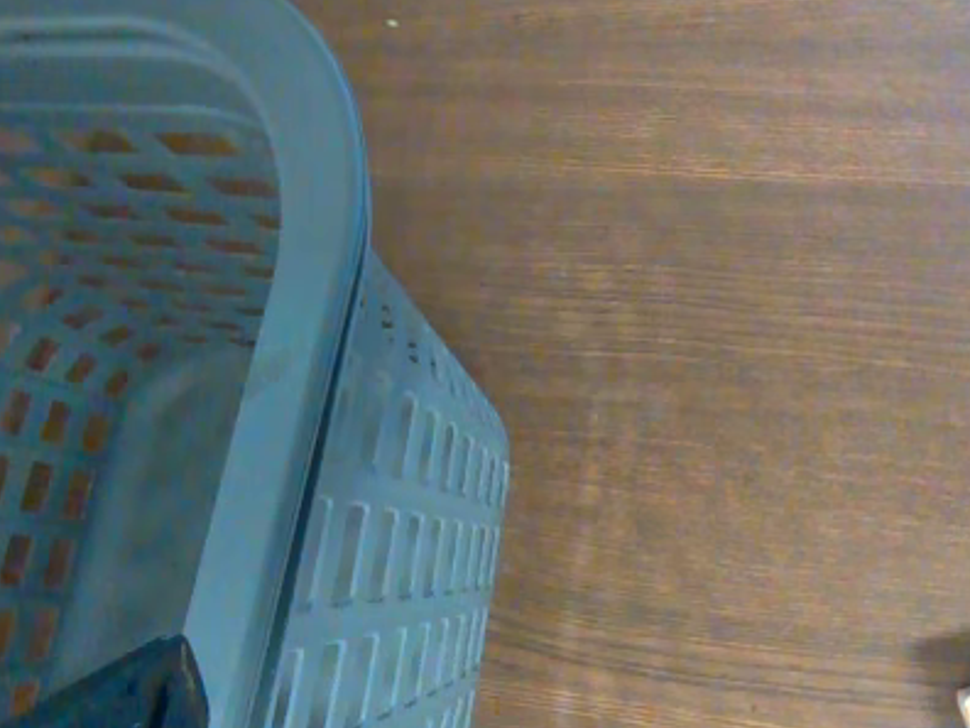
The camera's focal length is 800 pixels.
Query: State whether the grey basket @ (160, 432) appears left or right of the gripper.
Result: From what I can see, left.
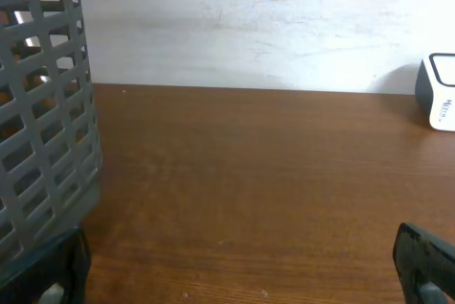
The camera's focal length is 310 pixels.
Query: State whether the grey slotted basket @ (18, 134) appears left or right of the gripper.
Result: From what I can see, left.
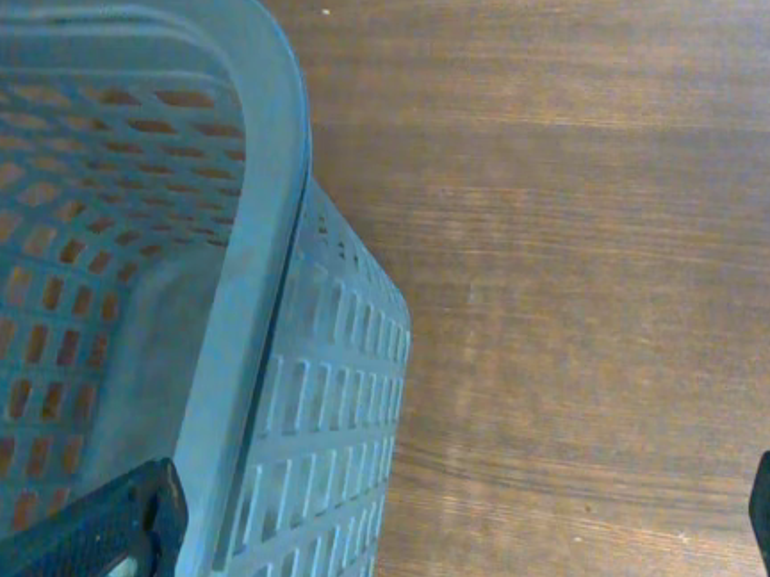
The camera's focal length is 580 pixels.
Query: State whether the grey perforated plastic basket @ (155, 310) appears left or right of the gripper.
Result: From what I can see, left.
